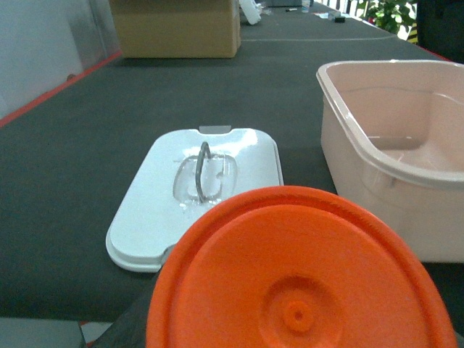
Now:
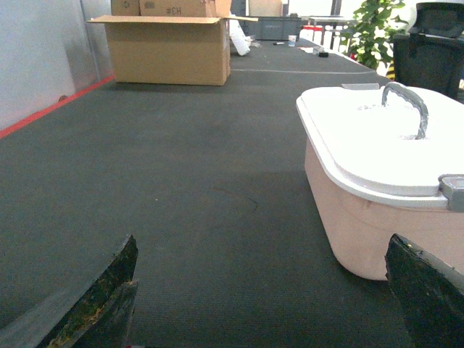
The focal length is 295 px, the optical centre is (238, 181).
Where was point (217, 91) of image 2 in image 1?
[228, 64]
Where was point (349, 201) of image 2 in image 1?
[372, 179]
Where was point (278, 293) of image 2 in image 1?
hidden
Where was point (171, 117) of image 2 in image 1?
[181, 93]
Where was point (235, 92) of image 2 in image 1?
[246, 64]
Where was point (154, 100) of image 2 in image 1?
[163, 76]
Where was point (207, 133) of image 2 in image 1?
[218, 109]
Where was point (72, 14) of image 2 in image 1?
out of view
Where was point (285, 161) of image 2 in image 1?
[300, 136]
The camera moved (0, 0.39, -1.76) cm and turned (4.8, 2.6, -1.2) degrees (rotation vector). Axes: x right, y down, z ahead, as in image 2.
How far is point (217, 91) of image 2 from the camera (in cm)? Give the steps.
Match in image 1: (228, 64)
Lens distortion: small
Without the rotation = (228, 64) rotated by (-4.8, -2.6, 1.2) degrees = (217, 91)
Shift in x = 217 − 217 = 0 px, too small to triangulate
Depth ≈ 112.3 cm
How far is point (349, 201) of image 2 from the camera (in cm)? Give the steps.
Match in image 1: (372, 179)
Lens distortion: small
Without the rotation = (372, 179) rotated by (-4.8, -2.6, 1.2) degrees = (356, 206)
Shift in x = 356 − 349 = 7 px, too small to triangulate
Depth ≈ 30.7 cm
